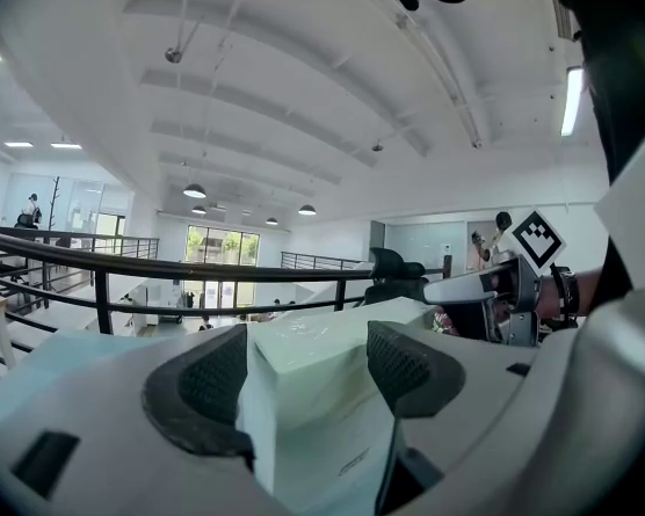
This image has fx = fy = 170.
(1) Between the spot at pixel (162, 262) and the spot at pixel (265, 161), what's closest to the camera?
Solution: the spot at pixel (162, 262)
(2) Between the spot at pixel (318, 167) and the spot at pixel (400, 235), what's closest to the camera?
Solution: the spot at pixel (318, 167)
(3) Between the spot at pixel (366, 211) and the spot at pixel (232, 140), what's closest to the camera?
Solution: the spot at pixel (232, 140)
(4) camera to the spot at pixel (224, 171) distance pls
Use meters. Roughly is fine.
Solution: 4.6 meters
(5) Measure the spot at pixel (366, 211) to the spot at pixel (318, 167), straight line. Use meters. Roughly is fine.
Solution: 2.0 meters
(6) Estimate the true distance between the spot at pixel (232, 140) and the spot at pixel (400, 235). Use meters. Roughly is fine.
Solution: 6.0 meters
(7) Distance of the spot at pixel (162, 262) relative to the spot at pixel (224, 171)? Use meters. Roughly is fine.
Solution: 5.4 meters
